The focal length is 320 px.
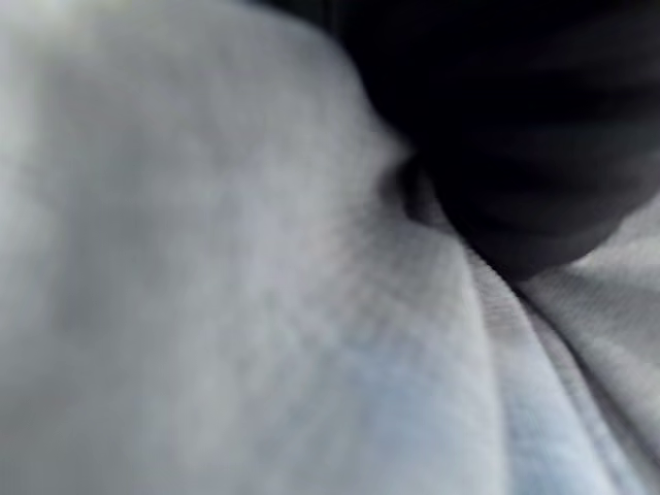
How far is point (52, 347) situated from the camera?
0.214 ft

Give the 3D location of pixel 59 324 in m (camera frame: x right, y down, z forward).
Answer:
(-0.058, 0.012, 0.067)

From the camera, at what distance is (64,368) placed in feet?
0.210

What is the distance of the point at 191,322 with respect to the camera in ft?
0.234

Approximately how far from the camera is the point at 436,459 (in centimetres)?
6.0

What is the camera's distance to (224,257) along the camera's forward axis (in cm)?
7.9

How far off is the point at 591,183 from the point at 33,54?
135mm

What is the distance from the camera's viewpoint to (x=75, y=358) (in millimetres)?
65

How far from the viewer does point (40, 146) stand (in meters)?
0.079

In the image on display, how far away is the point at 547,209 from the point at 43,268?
0.110 m

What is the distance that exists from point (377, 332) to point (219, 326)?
0.036 m

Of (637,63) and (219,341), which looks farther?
(219,341)

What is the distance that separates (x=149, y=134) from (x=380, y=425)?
0.297 feet

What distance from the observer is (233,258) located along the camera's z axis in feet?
0.260

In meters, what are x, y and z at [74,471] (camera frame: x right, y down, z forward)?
(-0.045, 0.036, 0.056)

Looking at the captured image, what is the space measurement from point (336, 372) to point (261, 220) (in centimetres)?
4.2

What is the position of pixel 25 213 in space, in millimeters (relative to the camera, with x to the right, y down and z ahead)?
(-72, -12, 74)

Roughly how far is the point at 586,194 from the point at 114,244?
103 mm

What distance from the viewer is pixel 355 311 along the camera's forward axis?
0.249 feet
